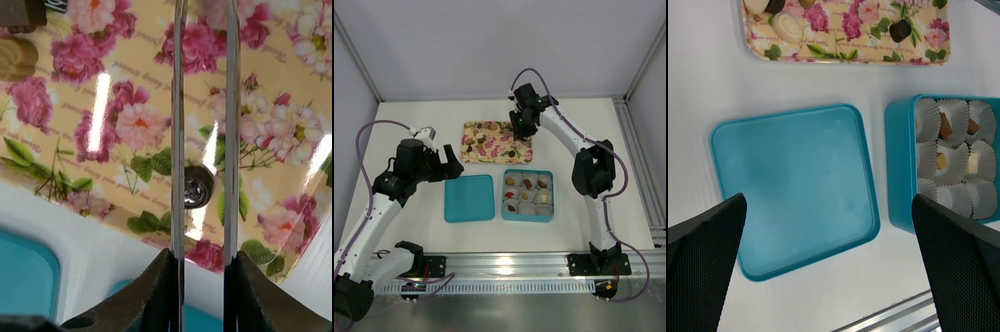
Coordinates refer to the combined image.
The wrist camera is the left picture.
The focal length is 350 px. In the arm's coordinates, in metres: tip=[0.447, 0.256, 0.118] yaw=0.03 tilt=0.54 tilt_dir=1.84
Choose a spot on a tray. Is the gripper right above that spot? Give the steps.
Tray: at (299, 116)
Where the gripper would land: (226, 194)
Offset right in the picture ≈ 0.044 m
Offset up in the picture ≈ 0.051 m
Picture right, in the arm's axes = (cos(yaw), sin(yaw)) = (cos(0.03), sin(0.03)) = (1.000, 0.030)
Picture up, in the arm's axes = (-sin(yaw), cos(yaw)) = (-0.030, 1.000)
Move = offset right × picture right + offset up × picture up = 0.044 × (1.000, 0.030) + 0.051 × (-0.030, 1.000) = (0.042, 0.052) m
Target = tip + move = (0.447, 0.256) + (0.042, 0.052) = (0.489, 0.308) m
Distance to move = √(0.042² + 0.052²) = 0.067 m
Lined up (within 0.02 m)? 0.067 ≥ 0.02, so no
